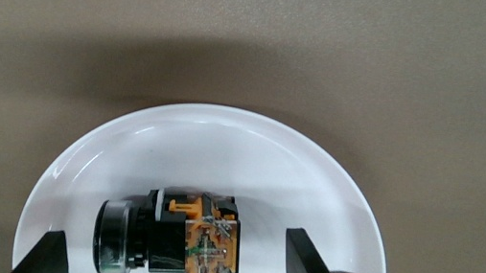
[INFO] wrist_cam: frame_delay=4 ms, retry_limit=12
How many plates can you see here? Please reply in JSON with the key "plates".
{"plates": 1}
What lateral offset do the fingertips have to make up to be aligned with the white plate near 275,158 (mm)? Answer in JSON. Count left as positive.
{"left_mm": -48}
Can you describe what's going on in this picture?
A round, glossy white dish rests on a plain brownish-grey surface. On it lies a small object with a black cylindrical part at one end and a see-through section with orange and metallic-looking detail at the other. Two dark gripper fingers reach in from the bottom edge on either side of it.
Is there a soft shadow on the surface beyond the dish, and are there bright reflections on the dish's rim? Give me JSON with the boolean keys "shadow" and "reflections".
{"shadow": true, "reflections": true}
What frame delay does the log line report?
The log line reports a frame delay of 4 ms.
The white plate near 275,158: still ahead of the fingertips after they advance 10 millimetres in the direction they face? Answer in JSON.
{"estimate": true}
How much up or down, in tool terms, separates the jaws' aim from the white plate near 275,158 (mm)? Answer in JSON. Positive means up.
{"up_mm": 29}
